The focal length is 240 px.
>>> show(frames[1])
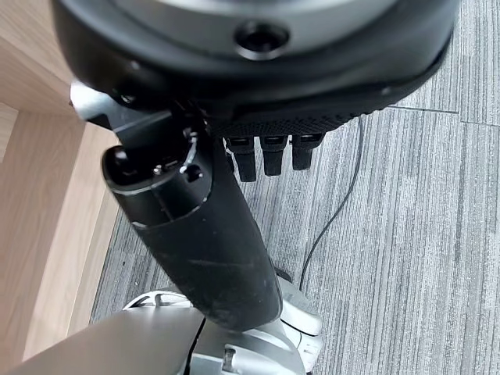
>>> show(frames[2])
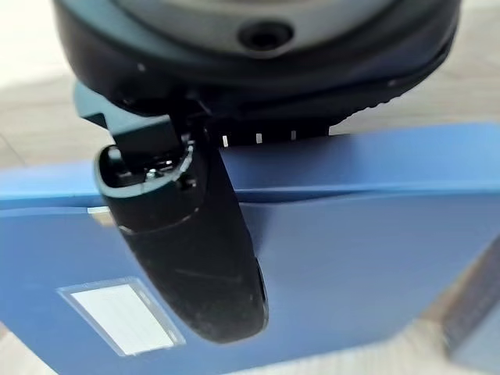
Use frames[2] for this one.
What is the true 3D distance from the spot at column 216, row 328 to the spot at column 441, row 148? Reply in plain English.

The actual distance between the spot at column 216, row 328 and the spot at column 441, row 148 is close to 11.4cm.

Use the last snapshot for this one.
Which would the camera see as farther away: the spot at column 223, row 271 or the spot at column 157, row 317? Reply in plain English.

Between the spot at column 223, row 271 and the spot at column 157, row 317, the more distant from the lens is the spot at column 157, row 317.

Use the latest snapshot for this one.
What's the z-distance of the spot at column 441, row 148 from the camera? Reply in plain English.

The spot at column 441, row 148 lies at roughly 9.5cm from the camera.

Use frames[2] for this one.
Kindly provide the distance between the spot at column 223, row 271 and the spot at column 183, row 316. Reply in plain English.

The real-world distance between the spot at column 223, row 271 and the spot at column 183, row 316 is approximately 2.7cm.

